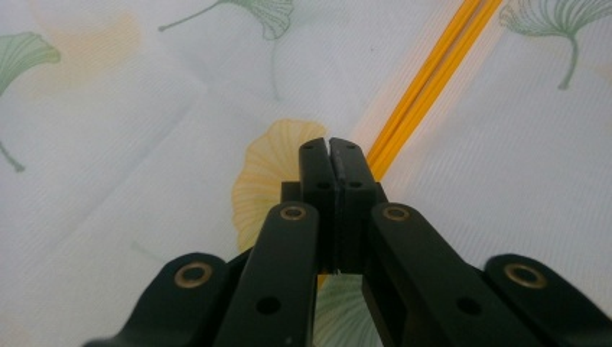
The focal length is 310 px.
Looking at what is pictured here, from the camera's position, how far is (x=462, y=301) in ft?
0.168

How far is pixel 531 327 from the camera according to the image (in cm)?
5.1

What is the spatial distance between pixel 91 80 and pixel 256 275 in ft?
0.386

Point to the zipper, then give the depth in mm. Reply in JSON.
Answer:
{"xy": [426, 80], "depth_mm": 121}

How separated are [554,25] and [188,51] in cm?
15.2

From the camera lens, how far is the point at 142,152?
115mm

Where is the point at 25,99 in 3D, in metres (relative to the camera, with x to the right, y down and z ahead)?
(-0.112, -0.029, 0.124)

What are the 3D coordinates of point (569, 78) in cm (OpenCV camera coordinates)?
(10.3, -3.7, 12.1)

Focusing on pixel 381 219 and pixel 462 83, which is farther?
pixel 462 83

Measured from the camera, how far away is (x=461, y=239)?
0.334 feet

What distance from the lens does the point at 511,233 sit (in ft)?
0.336

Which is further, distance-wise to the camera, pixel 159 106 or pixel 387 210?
pixel 159 106

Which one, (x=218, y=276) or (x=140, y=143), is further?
(x=140, y=143)

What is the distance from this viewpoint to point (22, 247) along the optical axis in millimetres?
106

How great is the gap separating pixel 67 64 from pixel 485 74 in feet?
0.556

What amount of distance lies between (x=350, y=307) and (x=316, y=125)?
6.2 centimetres

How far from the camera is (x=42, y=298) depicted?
0.327ft

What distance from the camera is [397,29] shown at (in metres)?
0.128
